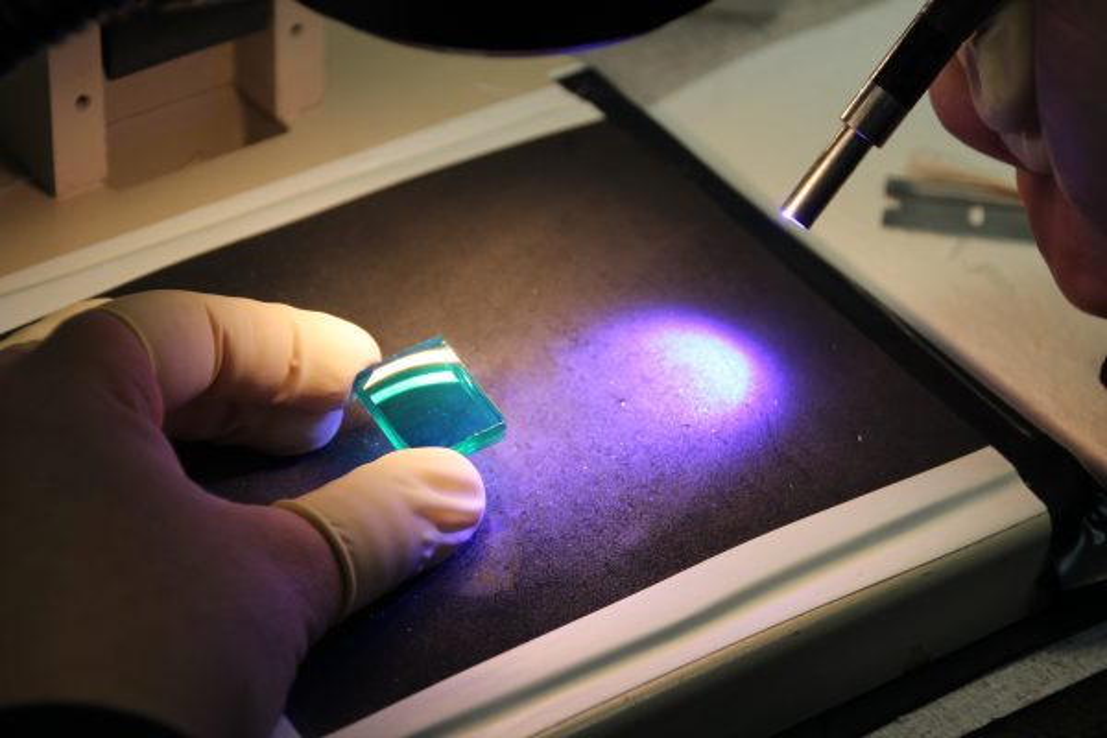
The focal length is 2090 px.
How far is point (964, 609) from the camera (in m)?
0.308
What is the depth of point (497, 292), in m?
0.340
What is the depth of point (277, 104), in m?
0.376
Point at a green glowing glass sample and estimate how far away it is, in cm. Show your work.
Position in the image: (428, 401)
Edges: (360, 373), (504, 430)
Apparent size = sqrt((504 - 360)^2 + (430 - 373)^2) = 155 px
True size ≈ 2.3 cm
Depth = focal length * true size / apparent size = 2090 * 2.3 / 155 = 31.0 cm
